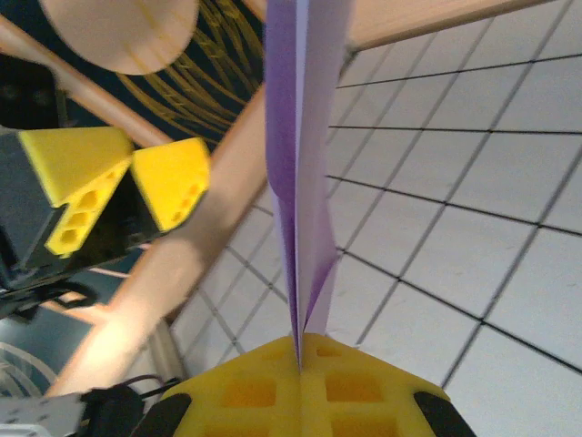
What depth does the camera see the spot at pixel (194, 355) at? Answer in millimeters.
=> 609mm
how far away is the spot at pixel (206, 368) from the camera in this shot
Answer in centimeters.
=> 56.4cm
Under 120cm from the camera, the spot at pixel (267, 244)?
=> yes
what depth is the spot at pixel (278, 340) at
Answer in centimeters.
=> 8.6cm
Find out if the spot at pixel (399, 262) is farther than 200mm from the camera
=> yes
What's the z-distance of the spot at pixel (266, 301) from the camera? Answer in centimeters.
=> 54.1cm
